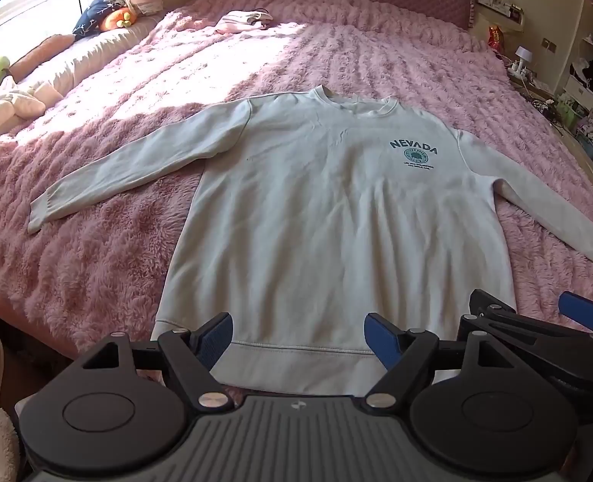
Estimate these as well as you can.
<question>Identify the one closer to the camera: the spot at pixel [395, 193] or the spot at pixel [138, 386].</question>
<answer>spot at pixel [138, 386]</answer>
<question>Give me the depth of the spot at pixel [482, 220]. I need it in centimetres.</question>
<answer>39.8</answer>
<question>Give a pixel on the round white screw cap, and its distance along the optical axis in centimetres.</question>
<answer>No round white screw cap in this image.</answer>
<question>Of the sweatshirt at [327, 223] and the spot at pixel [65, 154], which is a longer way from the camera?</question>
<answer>spot at pixel [65, 154]</answer>
